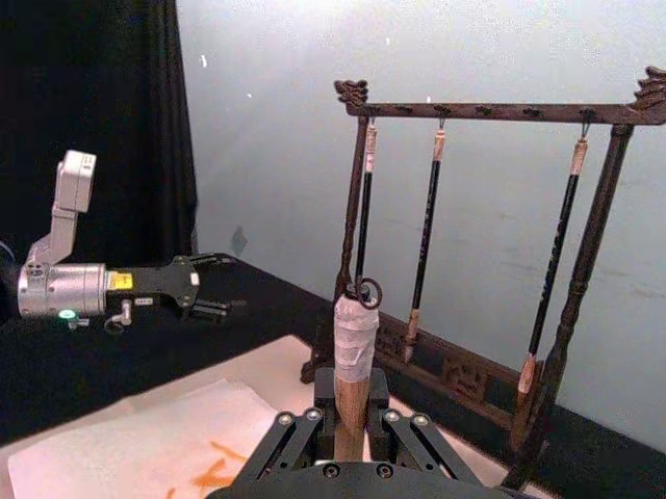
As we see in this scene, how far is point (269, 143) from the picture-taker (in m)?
0.835

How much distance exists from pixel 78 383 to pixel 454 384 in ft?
1.456

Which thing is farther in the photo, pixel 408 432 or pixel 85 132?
pixel 85 132

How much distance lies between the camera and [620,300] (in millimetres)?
449

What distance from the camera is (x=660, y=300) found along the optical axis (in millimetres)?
424

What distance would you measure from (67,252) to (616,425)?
0.626m

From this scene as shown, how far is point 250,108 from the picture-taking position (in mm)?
856

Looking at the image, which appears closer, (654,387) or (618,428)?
(654,387)

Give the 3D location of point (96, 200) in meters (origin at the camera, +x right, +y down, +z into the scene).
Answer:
(-0.557, -0.118, 0.967)

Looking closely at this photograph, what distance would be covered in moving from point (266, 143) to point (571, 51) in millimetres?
558

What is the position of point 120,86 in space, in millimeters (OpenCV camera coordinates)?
(-491, -381, 948)

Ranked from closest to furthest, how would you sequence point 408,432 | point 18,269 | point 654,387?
point 408,432 < point 18,269 < point 654,387

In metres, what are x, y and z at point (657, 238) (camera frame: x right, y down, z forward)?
(0.335, -0.012, 0.417)

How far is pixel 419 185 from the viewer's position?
0.606 meters

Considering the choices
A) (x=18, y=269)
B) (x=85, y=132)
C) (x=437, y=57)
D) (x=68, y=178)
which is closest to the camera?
(x=68, y=178)

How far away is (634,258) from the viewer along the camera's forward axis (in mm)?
433

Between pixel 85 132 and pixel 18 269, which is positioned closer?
pixel 18 269

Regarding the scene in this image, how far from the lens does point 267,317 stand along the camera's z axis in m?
0.694

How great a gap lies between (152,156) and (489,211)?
84.2 centimetres

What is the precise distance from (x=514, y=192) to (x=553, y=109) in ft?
0.671

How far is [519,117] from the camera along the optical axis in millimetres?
339

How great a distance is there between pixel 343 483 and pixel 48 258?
40.7cm

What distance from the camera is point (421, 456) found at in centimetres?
11.6
